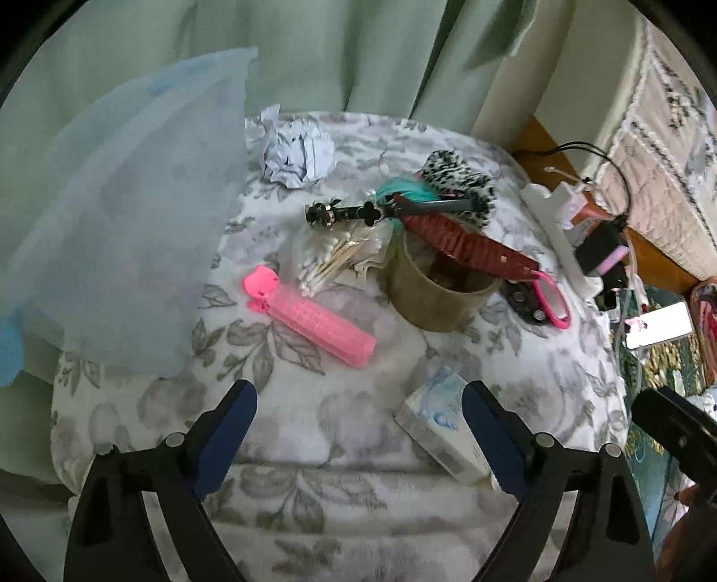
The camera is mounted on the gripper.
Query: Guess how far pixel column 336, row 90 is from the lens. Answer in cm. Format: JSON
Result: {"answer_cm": 33.2}
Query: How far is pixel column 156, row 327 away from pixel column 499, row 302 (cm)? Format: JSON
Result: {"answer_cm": 27.4}
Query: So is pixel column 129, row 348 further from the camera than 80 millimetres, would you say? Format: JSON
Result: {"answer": true}
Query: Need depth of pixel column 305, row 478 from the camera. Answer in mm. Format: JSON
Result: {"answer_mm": 141}
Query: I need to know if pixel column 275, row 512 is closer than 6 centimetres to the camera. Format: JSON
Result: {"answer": false}
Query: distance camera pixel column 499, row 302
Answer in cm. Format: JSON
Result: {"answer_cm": 23.2}
